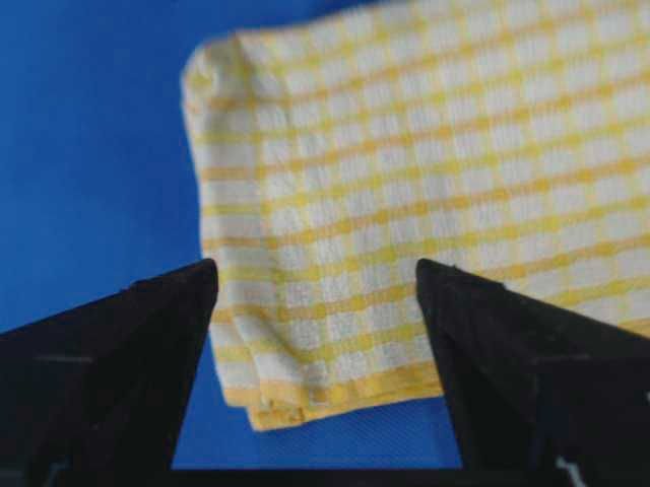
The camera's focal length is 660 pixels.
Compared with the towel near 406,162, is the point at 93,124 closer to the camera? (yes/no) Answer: No.
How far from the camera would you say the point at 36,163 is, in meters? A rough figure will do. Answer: 0.28 m.
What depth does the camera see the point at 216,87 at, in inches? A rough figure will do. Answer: 10 in.
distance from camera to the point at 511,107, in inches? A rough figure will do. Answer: 9 in.
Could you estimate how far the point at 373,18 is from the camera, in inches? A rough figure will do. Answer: 10 in.
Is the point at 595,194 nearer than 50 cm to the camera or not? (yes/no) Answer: Yes.
